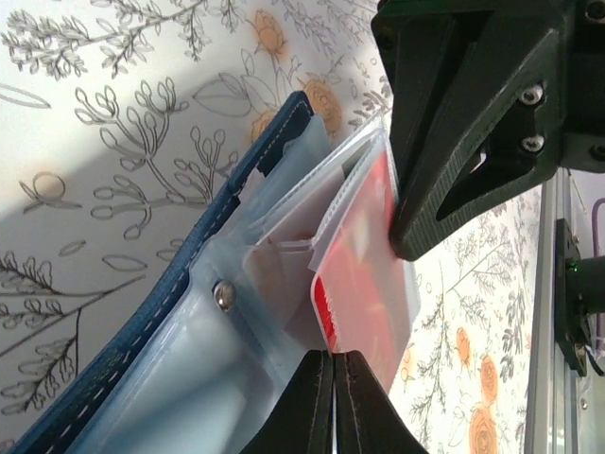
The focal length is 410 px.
Please identify which of the surface at (374,74) and the surface at (28,324) is nearest the camera. Answer in JSON.
=> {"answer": "surface at (28,324)"}
For the surface at (60,351) and the surface at (208,179), which is farther from the camera? Answer in JSON.
=> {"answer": "surface at (208,179)"}
Nearer to camera: the surface at (546,354), or the surface at (351,194)? Answer in JSON.
=> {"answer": "surface at (351,194)"}
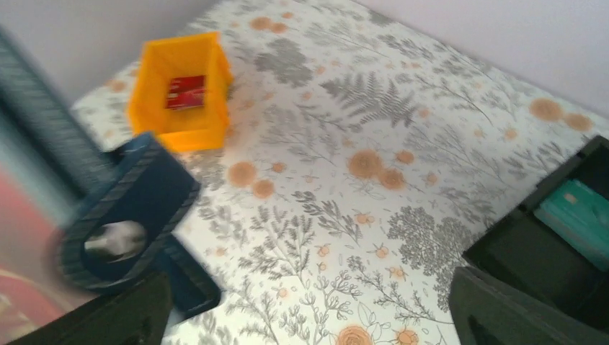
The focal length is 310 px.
Please identify which of the surface at (359,104) and the surface at (157,287) is nearest the camera. Answer in JSON.
=> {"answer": "surface at (157,287)"}
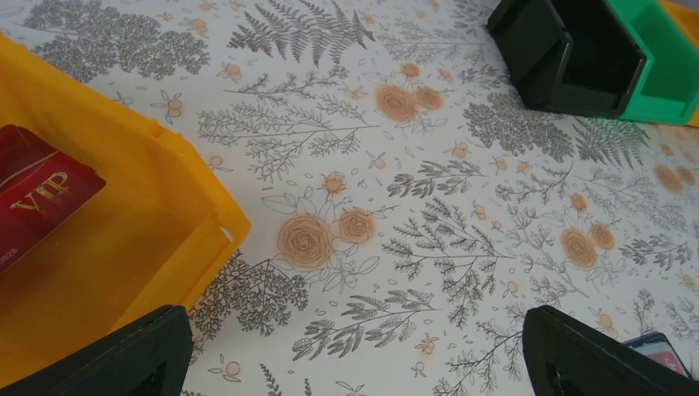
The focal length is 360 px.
Please identify which of the surface at (457,216) and the surface at (470,89) is nearest the camera. Answer in JSON.
=> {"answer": "surface at (457,216)"}
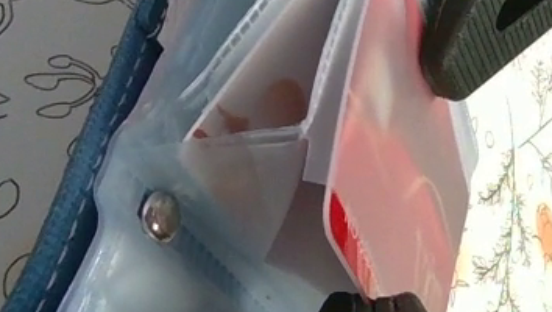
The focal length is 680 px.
Please identify which of the surface at (471,85) and the surface at (242,209) is nearest the camera. Answer in JSON.
=> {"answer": "surface at (242,209)"}
